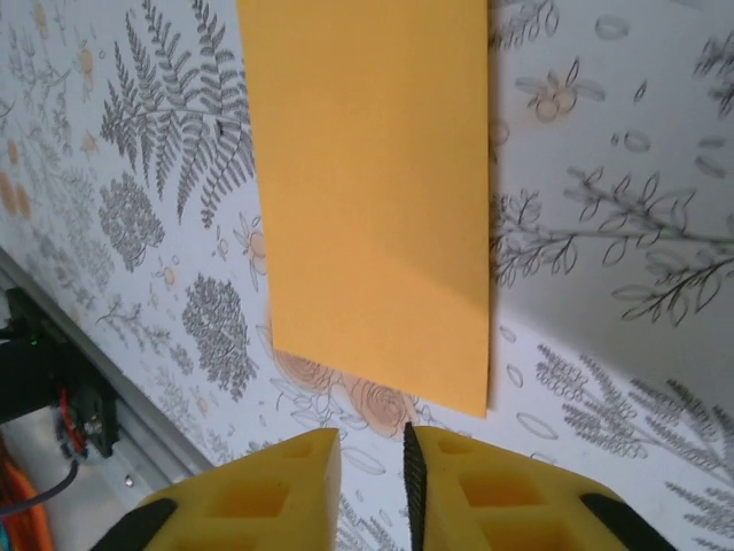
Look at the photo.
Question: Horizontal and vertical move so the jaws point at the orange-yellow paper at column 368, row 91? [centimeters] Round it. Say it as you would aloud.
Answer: left zero centimetres; up seven centimetres

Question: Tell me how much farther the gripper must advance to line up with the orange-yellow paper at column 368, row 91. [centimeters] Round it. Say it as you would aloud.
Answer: seven centimetres

